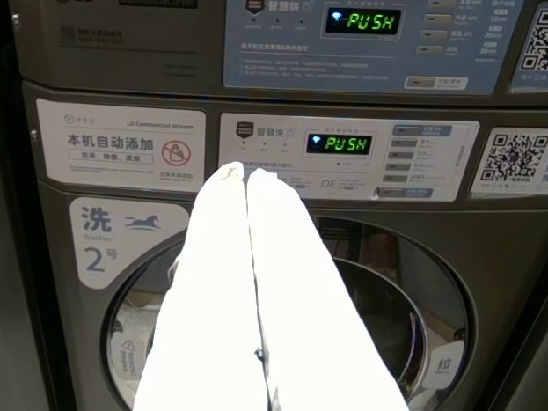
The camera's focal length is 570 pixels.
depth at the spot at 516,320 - 35.8 inches.
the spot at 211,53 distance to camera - 23.0 inches.
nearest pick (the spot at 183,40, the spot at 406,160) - The spot at 183,40.
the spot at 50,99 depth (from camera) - 24.0 inches.
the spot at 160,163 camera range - 25.8 inches.
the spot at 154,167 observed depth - 25.9 inches.
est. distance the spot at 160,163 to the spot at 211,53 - 5.6 inches.
